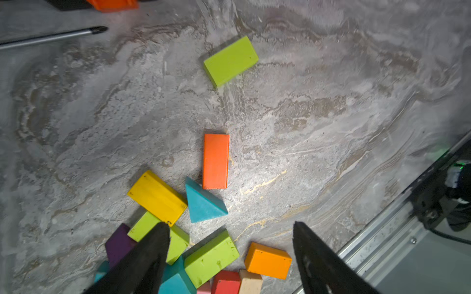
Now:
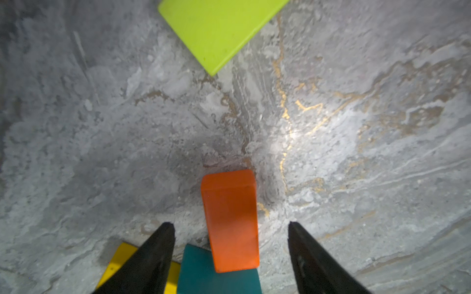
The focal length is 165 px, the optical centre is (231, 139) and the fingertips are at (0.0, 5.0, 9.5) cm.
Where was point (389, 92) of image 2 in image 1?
[284, 109]
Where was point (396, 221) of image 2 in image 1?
[297, 179]
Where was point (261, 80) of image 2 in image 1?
[234, 94]
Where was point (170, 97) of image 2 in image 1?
[196, 93]
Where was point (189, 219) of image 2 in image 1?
[191, 159]
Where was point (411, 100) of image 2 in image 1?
[293, 114]
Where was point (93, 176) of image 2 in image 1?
[148, 124]
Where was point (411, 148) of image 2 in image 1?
[297, 137]
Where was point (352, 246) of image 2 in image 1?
[278, 194]
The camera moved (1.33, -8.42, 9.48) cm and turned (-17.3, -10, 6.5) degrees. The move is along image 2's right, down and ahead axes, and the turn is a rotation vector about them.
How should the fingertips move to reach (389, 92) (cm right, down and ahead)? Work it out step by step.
Same point in image 1: (284, 109)
Lens distortion: small
With the camera's turn undone = (284, 109) rotated by (17.3, 10, -6.5) degrees = (319, 38)
Shift in x = 319 - 389 = -70 px
Pixels from centre = 319 - 231 = 88 px
Depth = (focal length * move right - pixels from centre * move ahead) / shift = (165 * 1.33 - 88 * 9.48) / (-70) = (219.45 - 834.24) / (-70) = -614.79 / (-70) = 8.8 cm
Right of the camera ≈ 8.4 cm
Down from the camera ≈ -2.3 cm
From the fingertips = (right, down, depth) - fingertips = (8.4, -2.3, 8.8) - (0.0, 5.0, 9.5) = (8.4, -7.3, -0.7) cm
Between the fingers? no
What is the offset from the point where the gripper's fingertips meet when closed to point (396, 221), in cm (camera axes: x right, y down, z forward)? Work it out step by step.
Same point in image 1: (297, 179)
Lens distortion: small
With the camera's turn undone = (297, 179) rotated by (17.3, 10, -6.5) degrees = (333, 120)
Shift in y = 120 - 221 = -101 px
Pixels from centre = 120 - 139 = -19 px
Depth = (focal length * move down - pixels from centre * move ahead) / shift = (165 * (-8.42) - (-19) * 9.48) / (-101) = (-1389.3 - (-180.12)) / (-101) = -1209.18 / (-101) = 12.0 cm
Right of the camera ≈ 12.0 cm
Down from the camera ≈ 5.6 cm
From the fingertips = (right, down, depth) - fingertips = (12.0, 5.6, 12.0) - (0.0, 5.0, 9.5) = (12.0, 0.6, 2.5) cm
Between the fingers? no
